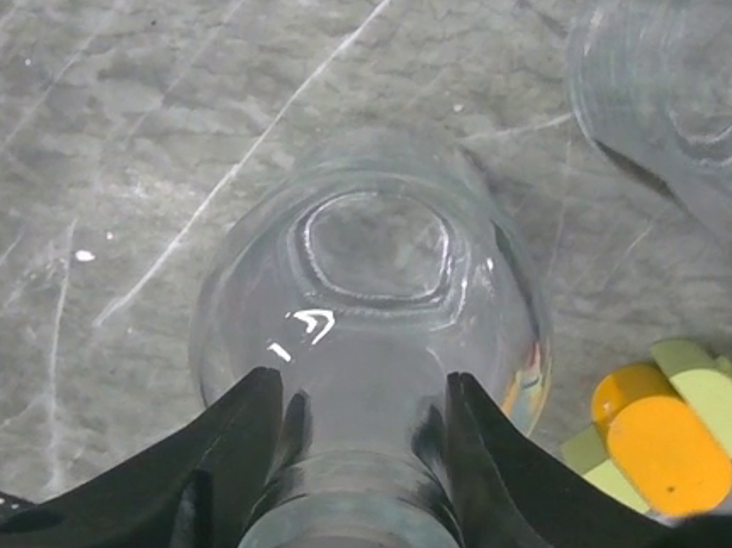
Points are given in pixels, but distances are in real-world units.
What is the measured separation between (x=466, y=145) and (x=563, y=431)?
0.140 m

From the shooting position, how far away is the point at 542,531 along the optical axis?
68 mm

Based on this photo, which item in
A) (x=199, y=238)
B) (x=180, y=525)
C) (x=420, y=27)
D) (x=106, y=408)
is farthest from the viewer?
(x=106, y=408)

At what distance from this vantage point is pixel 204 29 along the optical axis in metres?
0.294

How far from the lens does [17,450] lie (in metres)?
0.357

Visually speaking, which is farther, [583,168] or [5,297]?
[5,297]

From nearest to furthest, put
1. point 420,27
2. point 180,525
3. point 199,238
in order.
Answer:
point 180,525 → point 420,27 → point 199,238

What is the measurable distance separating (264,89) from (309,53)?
23 millimetres

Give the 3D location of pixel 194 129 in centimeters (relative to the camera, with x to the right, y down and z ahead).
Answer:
(-7.0, -5.9, 30.6)

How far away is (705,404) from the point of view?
295 millimetres

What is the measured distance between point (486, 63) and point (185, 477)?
241 millimetres

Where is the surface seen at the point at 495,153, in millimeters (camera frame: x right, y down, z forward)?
(53, -49, 301)

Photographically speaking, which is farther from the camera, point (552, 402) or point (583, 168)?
point (552, 402)

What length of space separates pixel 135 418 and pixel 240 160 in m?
0.134

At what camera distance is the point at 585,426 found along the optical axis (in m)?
0.336

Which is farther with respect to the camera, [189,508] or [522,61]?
[522,61]

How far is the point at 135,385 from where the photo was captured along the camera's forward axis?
343 millimetres

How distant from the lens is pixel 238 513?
103mm

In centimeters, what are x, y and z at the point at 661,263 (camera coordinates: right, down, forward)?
(12.6, -0.4, 31.1)

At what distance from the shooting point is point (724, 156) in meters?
0.176

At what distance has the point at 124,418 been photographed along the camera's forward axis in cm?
34.9

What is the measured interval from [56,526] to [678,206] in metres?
0.284

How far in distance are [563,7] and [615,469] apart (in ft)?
0.622
